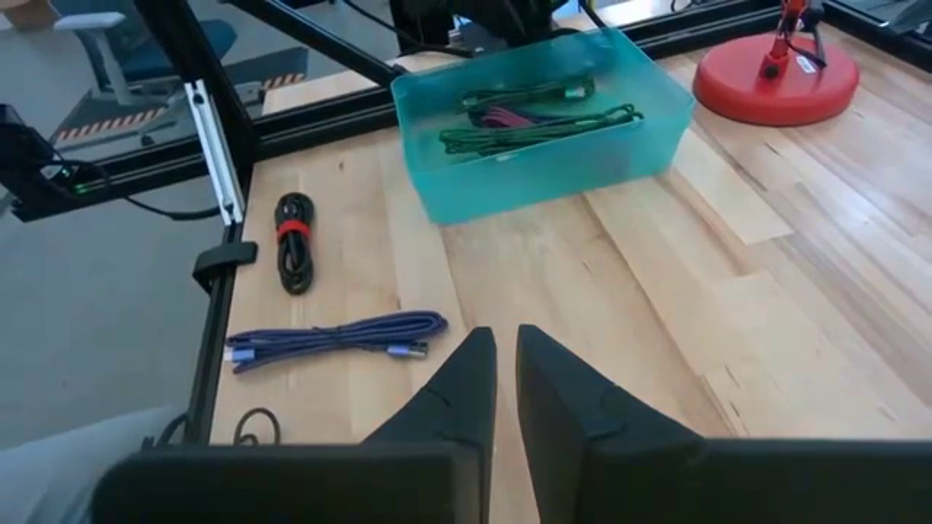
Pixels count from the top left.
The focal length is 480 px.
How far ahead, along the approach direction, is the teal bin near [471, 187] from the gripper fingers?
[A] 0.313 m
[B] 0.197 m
A

